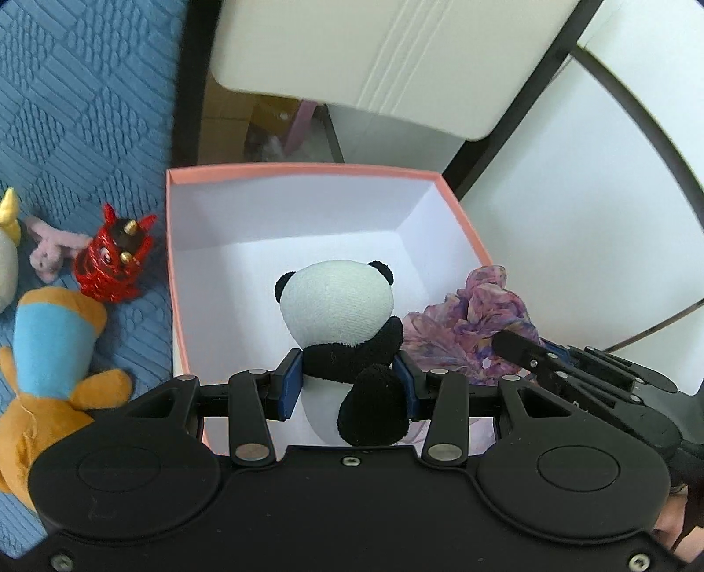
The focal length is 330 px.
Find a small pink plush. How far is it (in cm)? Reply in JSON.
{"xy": [69, 243], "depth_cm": 25.8}
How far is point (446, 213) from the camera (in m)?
0.359
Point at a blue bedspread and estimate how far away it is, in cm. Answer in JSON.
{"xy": [91, 114], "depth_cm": 19.1}
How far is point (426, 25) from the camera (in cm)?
22.0
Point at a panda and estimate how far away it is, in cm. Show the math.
Position in the image: (335, 306)
Endpoints: (303, 363), (400, 345)
Size in the image = √((400 − 303)² + (363 − 345)²) = 99 px
Real size ≈ 4.1 cm
Depth = focal length × real size ÷ size in the image = 330 × 4.1 ÷ 99 = 13.7 cm
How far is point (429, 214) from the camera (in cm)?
37.9
